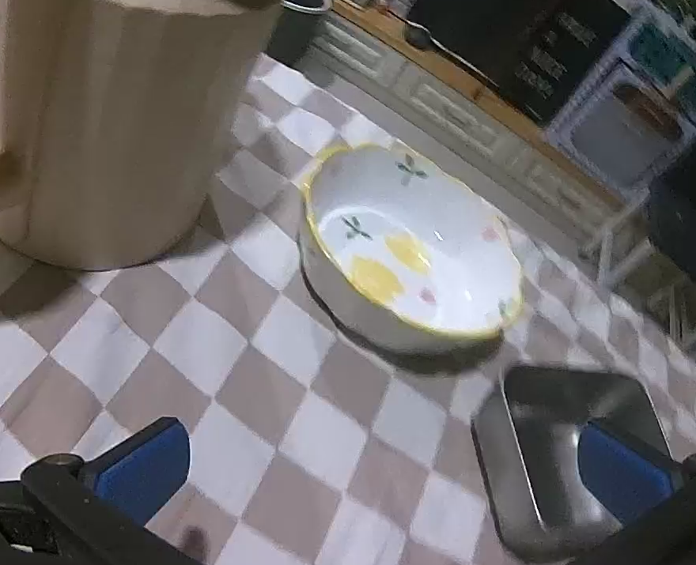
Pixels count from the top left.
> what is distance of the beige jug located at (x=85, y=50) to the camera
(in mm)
Roughly 187mm.
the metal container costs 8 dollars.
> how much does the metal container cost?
8 dollars
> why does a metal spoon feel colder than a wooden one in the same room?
metal conducts heat away from your hand faster than wood does.
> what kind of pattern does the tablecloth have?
a checkered pattern
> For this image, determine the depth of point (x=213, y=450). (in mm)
Roughly 254mm.
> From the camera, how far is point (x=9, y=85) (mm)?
Roughly 191mm.
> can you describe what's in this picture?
a gripper is reaching over a cloth-covered table with a white dish with a yellow rim, a metal container and a big beige container on it.
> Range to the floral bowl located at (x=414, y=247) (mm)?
Roughly 390mm.
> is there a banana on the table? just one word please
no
